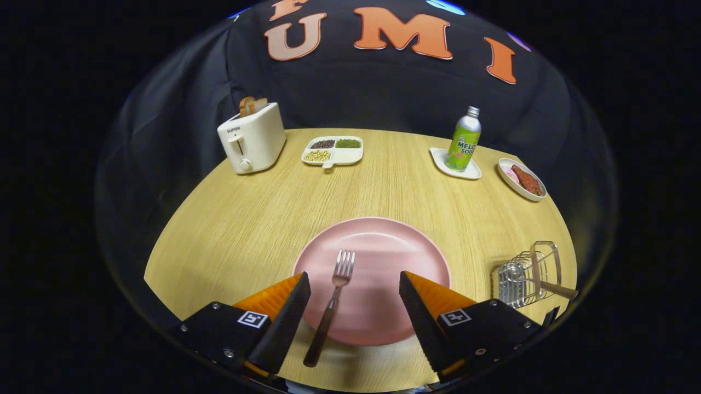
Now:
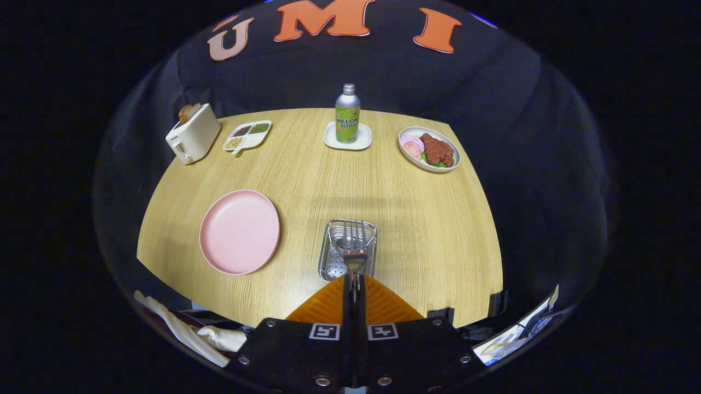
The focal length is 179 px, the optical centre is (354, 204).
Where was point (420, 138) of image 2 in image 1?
[512, 169]
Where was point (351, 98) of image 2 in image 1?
[476, 122]
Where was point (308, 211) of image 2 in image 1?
[458, 246]
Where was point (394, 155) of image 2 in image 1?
[500, 185]
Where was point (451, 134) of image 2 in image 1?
[523, 165]
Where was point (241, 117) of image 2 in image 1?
[310, 131]
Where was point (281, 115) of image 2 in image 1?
[364, 134]
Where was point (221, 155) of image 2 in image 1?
[297, 169]
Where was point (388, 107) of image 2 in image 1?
hidden
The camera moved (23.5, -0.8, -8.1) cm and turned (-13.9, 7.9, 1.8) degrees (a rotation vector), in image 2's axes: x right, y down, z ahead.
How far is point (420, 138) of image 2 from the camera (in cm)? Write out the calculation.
Match in image 1: (512, 169)
Lens distortion: too large to triangulate
Depth ≈ 49.5 cm
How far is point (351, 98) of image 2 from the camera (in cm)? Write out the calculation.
Match in image 1: (476, 122)
Lens distortion: too large to triangulate
Depth ≈ 34.9 cm
